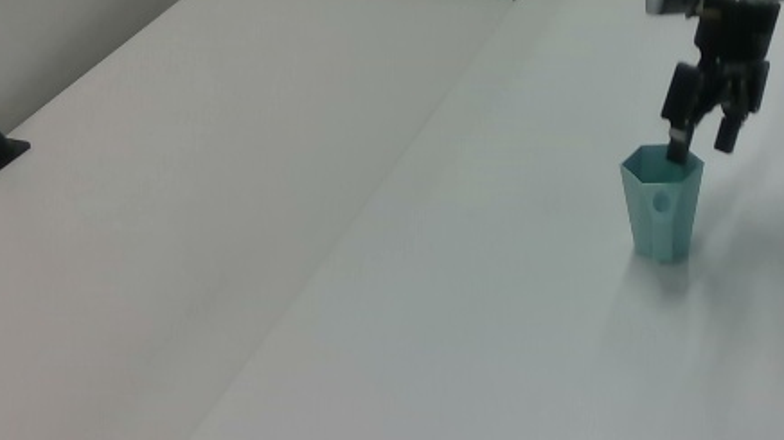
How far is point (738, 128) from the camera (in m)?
1.17
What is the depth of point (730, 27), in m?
1.07
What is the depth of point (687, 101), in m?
1.07
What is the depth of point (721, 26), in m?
1.07
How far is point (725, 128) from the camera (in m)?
1.18
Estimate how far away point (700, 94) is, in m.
1.11
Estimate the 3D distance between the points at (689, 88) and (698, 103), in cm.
3.3
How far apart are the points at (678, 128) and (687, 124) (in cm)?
1.1
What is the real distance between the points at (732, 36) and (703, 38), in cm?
3.1
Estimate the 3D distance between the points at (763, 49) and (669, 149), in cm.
13.4
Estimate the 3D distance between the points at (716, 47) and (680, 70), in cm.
4.4
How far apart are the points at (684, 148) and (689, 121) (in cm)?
3.1
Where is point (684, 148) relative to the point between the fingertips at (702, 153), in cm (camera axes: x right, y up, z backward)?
-2.6, 0.2, 4.4
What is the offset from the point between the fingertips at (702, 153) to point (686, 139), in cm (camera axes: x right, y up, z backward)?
-2.5, 1.1, 4.7
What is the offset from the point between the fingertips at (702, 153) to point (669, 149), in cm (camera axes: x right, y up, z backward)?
-4.0, 0.1, 3.9
